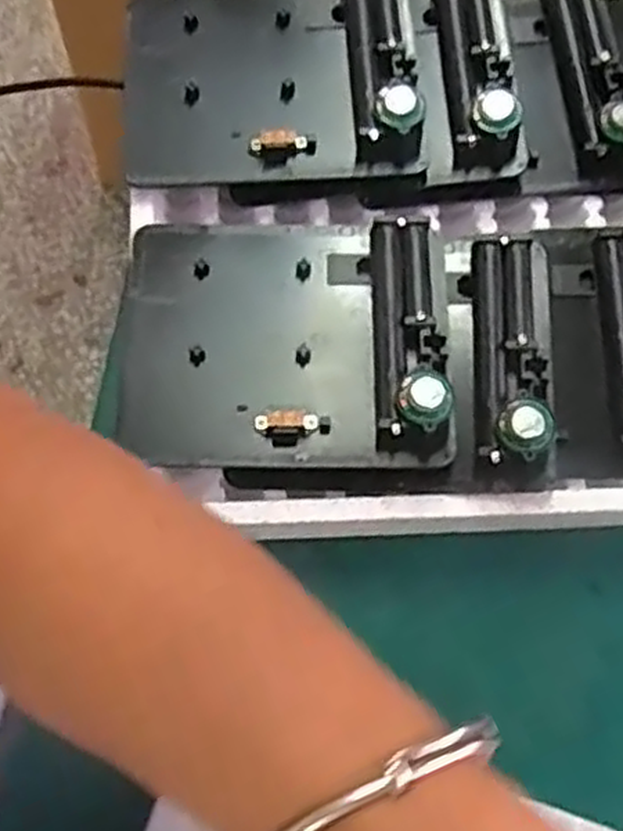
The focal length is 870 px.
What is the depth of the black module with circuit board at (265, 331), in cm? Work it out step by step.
Endpoints: (117, 345), (447, 345)
Actual size ≈ 13.4 cm
Size in pixels = 447 − 117 = 330 px
Distance = focal length × actual size ÷ size in pixels = 870 × 13.4 ÷ 330 = 35.3 cm
